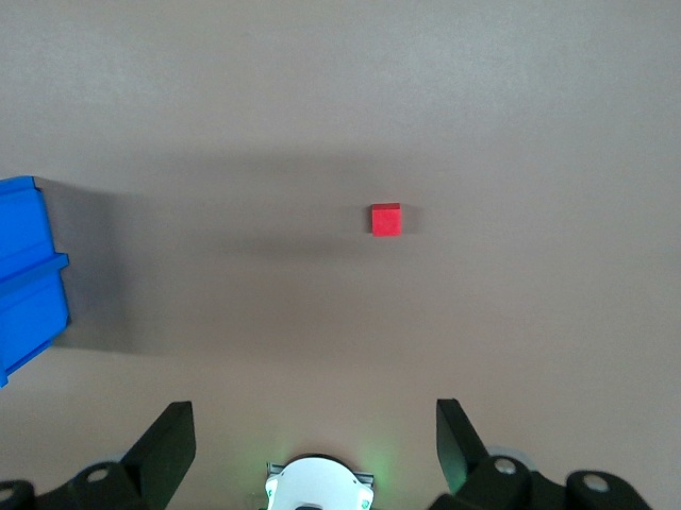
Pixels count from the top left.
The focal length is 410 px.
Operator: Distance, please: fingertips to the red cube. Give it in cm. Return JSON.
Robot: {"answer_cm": 37.4}
